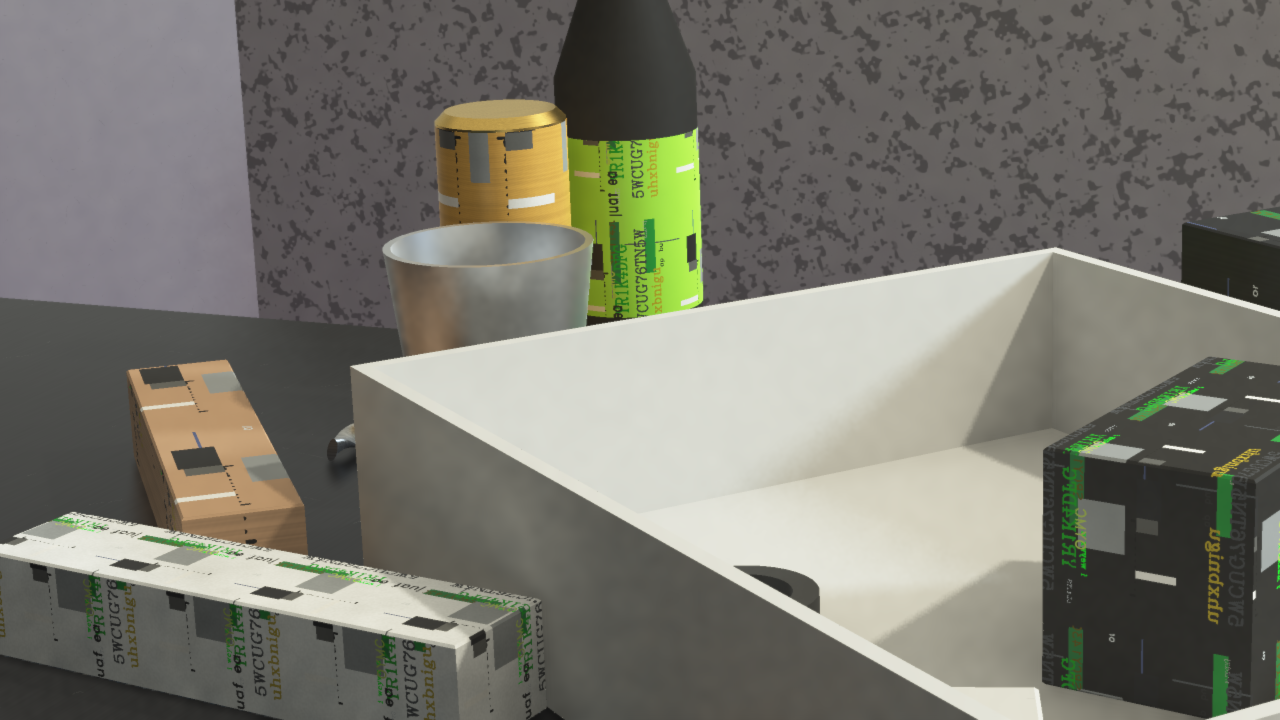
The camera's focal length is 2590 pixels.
measured depth of the box at x=211, y=458 ... 91.9 cm
depth at pixel x=1189, y=691 ... 74.8 cm
pixel x=557, y=625 camera distance ... 76.7 cm
sensor-to-pixel x=623, y=143 distance ... 106.5 cm
true distance the box at x=211, y=458 to pixel x=161, y=637 ... 12.9 cm
d(pixel x=1210, y=517, pixel x=623, y=143) ... 39.7 cm
